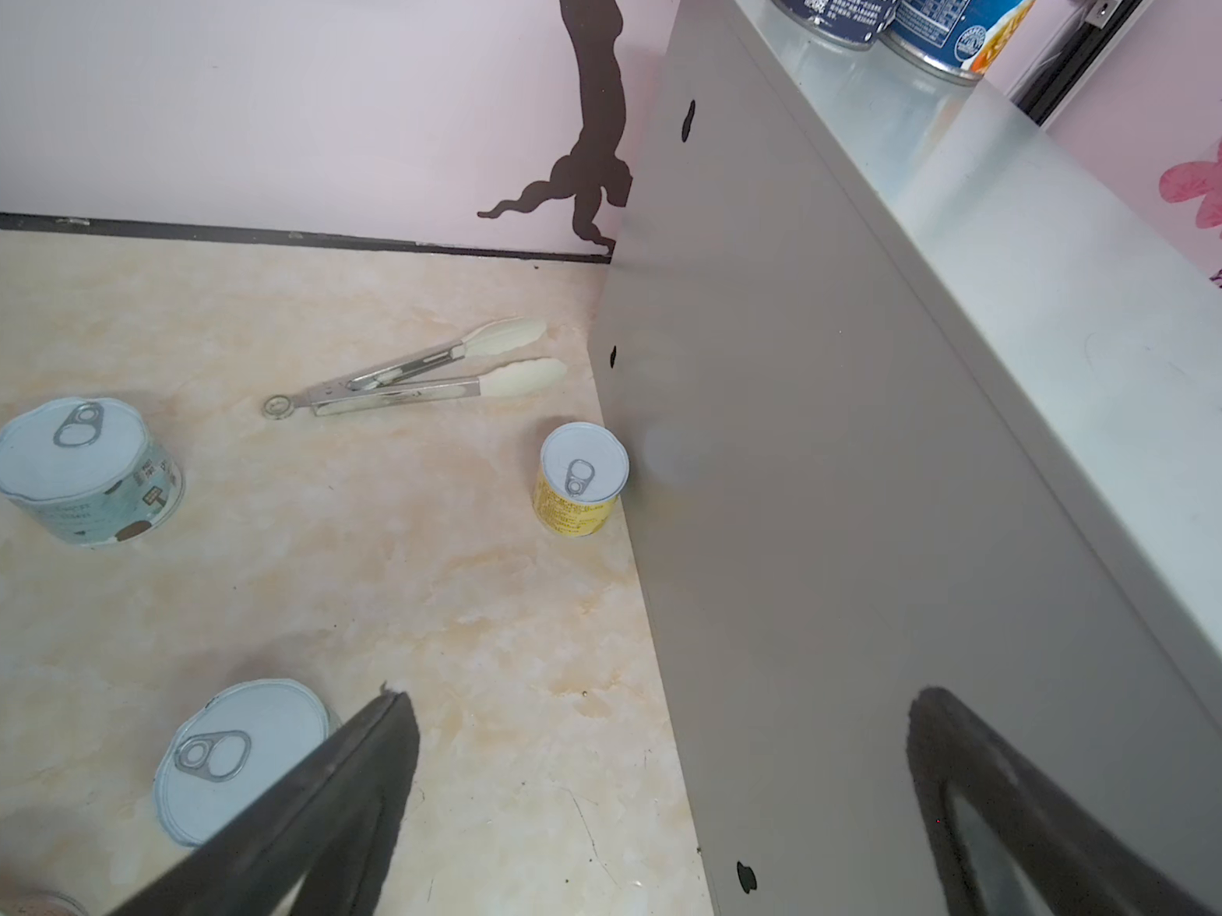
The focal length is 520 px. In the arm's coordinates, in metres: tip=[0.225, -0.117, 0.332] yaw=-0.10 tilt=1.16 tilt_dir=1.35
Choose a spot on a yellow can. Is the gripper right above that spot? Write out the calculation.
Yellow can: pixel (583, 456)
Going straight down, the gripper lands at: (517, 838)
Offset right in the image ≈ 0.013 m
Offset up in the image ≈ 0.240 m
Image right, in the arm's axes = (cos(yaw), sin(yaw)) = (cos(-0.10), sin(-0.10)) = (0.995, -0.100)
Image up, in the arm's axes = (-sin(yaw), cos(yaw)) = (0.100, 0.995)
Move = offset right × image right + offset up × image up = 0.013 × (0.995, -0.100) + 0.240 × (0.100, 0.995) = (0.037, 0.237) m
Goal = tip + move = (0.225, -0.117) + (0.037, 0.237) = (0.262, 0.120) m
Length of the move = √(0.037² + 0.237²) = 0.240 m
Lined up (within 0.02 m)? 0.240 ≥ 0.02, so no
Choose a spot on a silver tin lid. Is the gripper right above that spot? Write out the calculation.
Silver tin lid: pixel (267, 723)
Going straight down, the gripper lands at: (517, 838)
Offset right in the image ≈ -0.145 m
Offset up in the image ≈ 0.044 m
Image right, in the arm's axes = (cos(yaw), sin(yaw)) = (cos(-0.10), sin(-0.10)) = (0.995, -0.100)
Image up, in the arm's axes = (-sin(yaw), cos(yaw)) = (0.100, 0.995)
Move = offset right × image right + offset up × image up = -0.145 × (0.995, -0.100) + 0.044 × (0.100, 0.995) = (-0.140, 0.058) m
Goal = tip + move = (0.225, -0.117) + (-0.140, 0.058) = (0.085, -0.059) m
Length of the move = √((-0.140)² + 0.058²) = 0.152 m
Lined up (within 0.02 m)? 0.152 ≥ 0.02, so no
